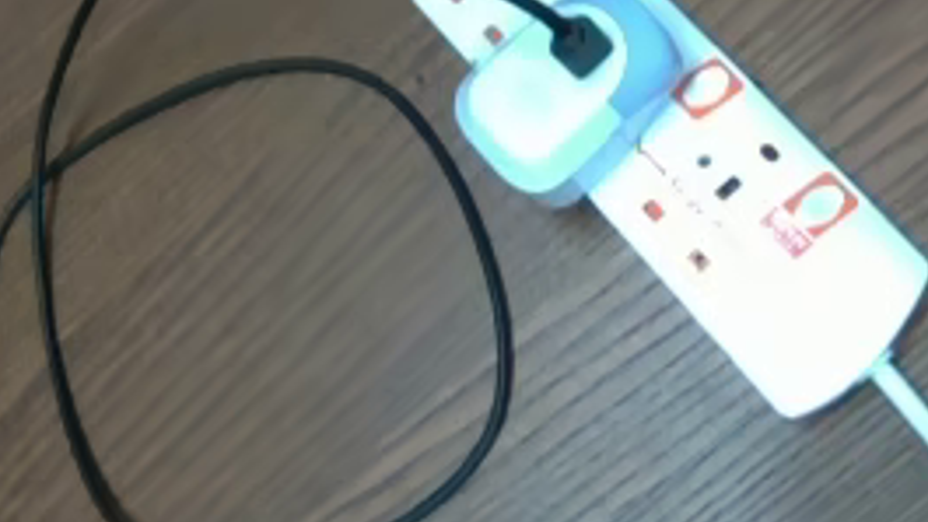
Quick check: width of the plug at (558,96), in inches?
about 2.7 inches

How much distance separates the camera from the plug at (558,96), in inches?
about 13.8 inches

